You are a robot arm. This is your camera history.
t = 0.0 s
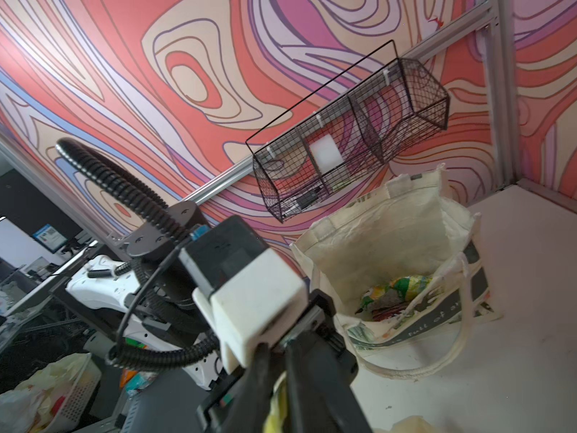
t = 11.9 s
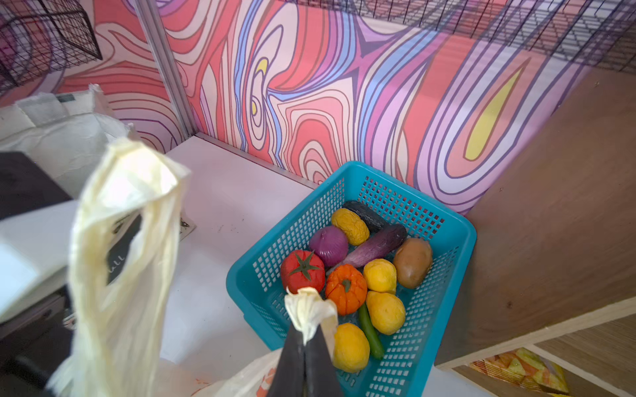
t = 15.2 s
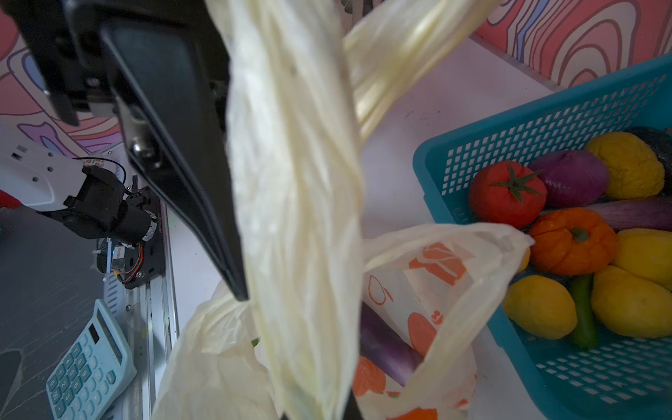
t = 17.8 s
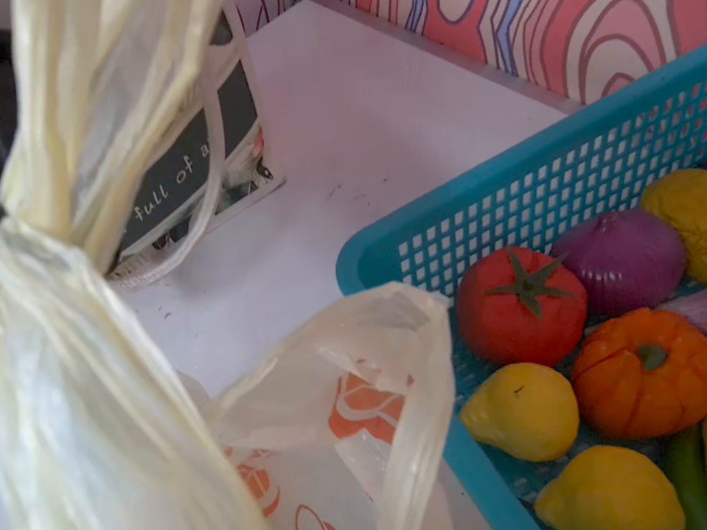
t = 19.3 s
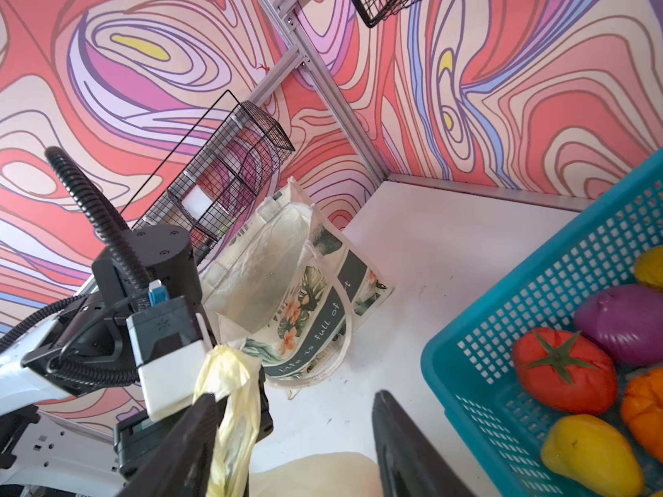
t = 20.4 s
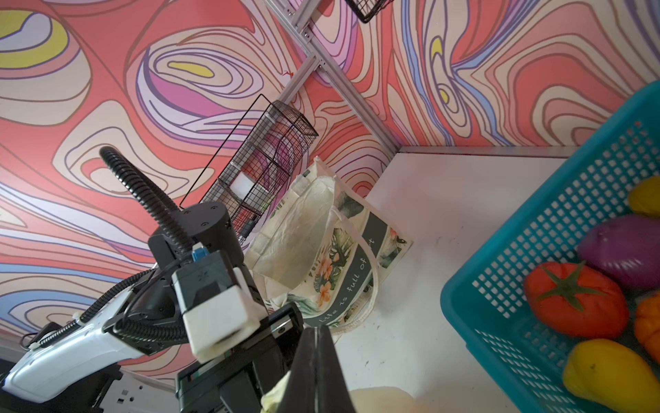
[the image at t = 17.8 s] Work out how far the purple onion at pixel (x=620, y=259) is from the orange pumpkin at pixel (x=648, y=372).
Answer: 77 millimetres
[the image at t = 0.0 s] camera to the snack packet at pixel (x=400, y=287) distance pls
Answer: 457 millimetres
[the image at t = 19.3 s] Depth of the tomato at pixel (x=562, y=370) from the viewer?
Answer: 297 millimetres
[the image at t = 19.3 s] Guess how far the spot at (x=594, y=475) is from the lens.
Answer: 261 millimetres
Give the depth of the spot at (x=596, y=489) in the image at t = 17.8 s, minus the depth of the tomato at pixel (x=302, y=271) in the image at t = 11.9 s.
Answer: -75 millimetres
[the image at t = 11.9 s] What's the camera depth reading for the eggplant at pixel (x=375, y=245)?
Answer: 422 millimetres
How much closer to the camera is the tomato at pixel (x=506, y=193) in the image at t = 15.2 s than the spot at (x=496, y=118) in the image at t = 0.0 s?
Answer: 318 millimetres
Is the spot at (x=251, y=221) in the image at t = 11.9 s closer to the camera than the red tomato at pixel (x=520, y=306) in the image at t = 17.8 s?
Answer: no
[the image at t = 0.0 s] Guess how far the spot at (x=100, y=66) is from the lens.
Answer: 487 millimetres
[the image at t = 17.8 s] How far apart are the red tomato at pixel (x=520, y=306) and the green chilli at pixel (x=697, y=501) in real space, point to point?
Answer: 133 millimetres
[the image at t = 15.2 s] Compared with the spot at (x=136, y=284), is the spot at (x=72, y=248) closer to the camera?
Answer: no
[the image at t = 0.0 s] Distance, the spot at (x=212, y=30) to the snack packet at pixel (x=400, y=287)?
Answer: 593 millimetres
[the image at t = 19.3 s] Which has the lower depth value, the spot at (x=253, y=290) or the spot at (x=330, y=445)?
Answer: the spot at (x=330, y=445)
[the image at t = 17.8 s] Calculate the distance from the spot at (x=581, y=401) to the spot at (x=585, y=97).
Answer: 338 millimetres
